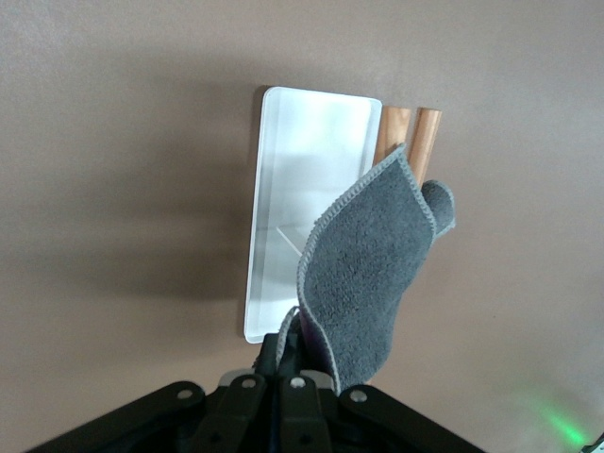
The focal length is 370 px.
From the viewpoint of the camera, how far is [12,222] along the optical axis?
253 millimetres

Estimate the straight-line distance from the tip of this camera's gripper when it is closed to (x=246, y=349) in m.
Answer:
0.23

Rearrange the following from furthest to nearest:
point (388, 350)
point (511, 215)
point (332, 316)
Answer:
point (511, 215) > point (388, 350) > point (332, 316)

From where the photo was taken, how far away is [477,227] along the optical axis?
1.439 ft

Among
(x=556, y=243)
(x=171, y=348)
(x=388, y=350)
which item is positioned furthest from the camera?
(x=556, y=243)

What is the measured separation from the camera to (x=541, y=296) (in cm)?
55.5

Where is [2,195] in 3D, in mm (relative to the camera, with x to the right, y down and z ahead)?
(-204, -23, 245)

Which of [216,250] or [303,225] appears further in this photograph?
[303,225]

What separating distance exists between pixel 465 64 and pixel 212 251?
29.3 cm

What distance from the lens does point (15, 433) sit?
31.4 centimetres

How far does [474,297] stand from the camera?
19.34 inches

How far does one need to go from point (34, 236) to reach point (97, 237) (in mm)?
40

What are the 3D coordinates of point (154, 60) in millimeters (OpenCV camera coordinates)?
(-103, -116, 249)

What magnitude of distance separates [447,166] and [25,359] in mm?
423

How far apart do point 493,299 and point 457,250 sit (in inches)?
5.01

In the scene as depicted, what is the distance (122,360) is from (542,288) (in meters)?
0.57

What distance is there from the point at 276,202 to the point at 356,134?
9.3 centimetres

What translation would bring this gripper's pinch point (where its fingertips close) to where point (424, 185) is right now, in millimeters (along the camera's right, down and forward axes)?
(96, -95, 98)

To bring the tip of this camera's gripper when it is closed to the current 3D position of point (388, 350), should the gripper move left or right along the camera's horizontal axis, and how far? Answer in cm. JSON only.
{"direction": "right", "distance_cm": 6.8}

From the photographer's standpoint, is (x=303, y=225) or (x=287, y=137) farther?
(x=303, y=225)

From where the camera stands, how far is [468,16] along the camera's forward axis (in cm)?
32.6

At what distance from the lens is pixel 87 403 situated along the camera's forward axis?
33.0cm

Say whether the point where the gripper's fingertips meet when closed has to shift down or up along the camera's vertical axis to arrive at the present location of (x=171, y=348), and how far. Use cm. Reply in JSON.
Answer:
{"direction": "down", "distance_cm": 4.9}

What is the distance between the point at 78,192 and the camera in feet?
0.86

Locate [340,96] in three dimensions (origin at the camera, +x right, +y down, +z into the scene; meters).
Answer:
(0.029, -0.112, 0.306)

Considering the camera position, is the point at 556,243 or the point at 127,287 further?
the point at 556,243

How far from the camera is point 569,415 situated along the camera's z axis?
791mm
